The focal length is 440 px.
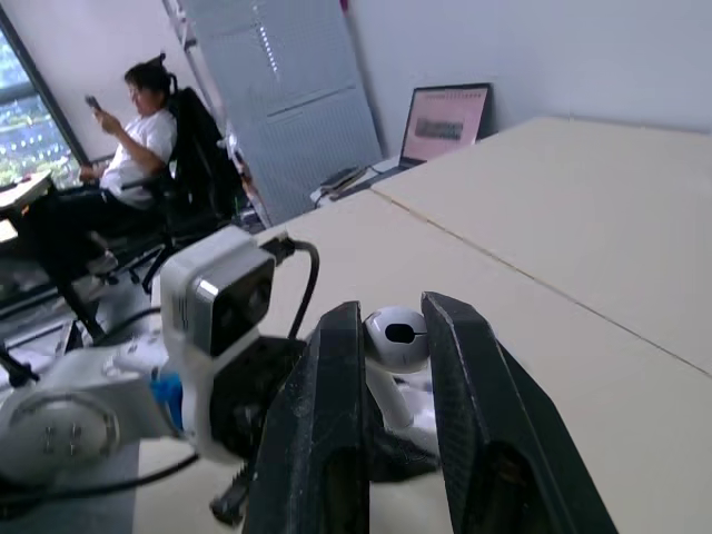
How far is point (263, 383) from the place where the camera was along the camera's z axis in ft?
0.675

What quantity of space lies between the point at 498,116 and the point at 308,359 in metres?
1.060

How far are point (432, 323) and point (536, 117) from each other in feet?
3.107

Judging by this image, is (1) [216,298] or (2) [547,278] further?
(2) [547,278]

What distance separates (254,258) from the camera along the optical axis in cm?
19.1

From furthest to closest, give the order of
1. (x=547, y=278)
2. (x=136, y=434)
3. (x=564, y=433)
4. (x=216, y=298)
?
(x=547, y=278), (x=136, y=434), (x=216, y=298), (x=564, y=433)

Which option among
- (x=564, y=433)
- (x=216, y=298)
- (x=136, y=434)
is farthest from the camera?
(x=136, y=434)

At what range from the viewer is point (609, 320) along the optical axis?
0.370 metres

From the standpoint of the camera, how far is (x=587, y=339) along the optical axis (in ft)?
1.167

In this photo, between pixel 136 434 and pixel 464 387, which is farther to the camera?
pixel 136 434

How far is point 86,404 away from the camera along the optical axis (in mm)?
240

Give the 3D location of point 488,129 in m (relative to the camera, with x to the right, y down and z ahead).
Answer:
(0.313, -0.334, 1.043)

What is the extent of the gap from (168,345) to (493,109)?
996 mm

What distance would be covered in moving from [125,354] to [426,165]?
0.673 m

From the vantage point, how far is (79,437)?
242 mm

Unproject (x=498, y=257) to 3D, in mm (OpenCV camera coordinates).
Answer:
(160, -13, 496)

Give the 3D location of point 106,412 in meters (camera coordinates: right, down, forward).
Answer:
(-0.142, 0.081, 0.244)

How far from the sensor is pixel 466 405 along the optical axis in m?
0.066

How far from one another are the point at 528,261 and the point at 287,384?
0.451m

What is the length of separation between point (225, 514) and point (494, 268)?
376mm

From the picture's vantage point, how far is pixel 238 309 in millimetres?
191

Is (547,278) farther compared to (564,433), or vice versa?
(547,278)

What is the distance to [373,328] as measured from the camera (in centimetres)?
9.8
